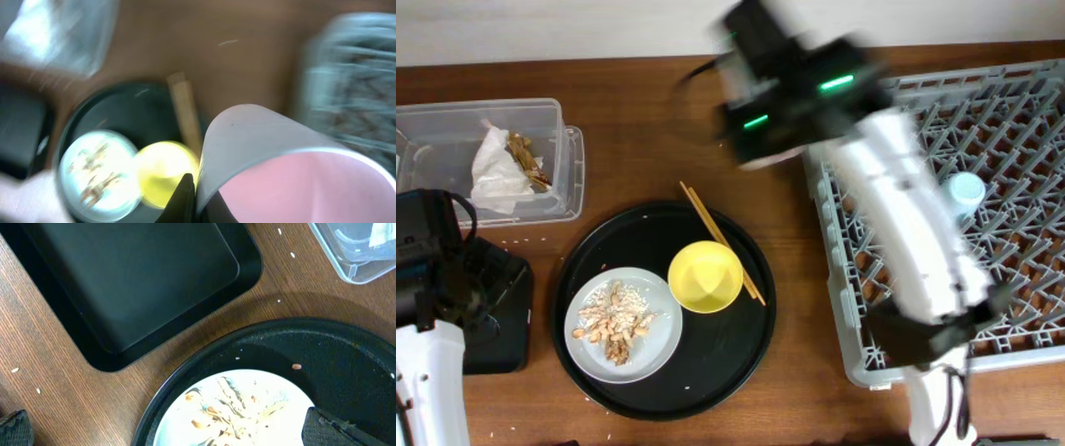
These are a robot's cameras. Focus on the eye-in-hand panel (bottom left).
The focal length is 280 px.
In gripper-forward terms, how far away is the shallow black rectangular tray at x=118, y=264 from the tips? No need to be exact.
21cm

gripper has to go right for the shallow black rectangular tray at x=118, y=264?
no

